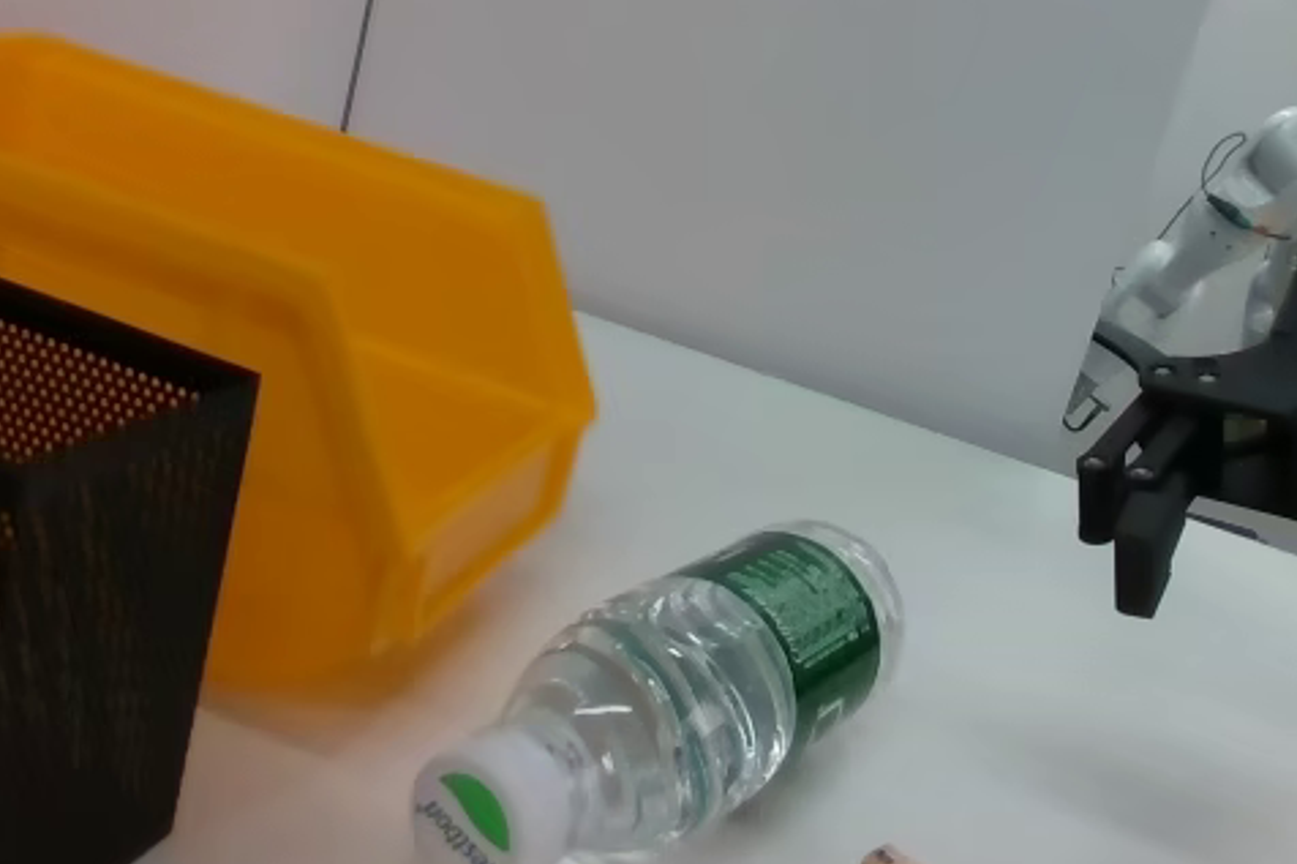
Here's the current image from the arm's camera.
Prompt: Looking at the bottle, how wide is it? Give it in centimetres.
Response: 6.1 centimeters

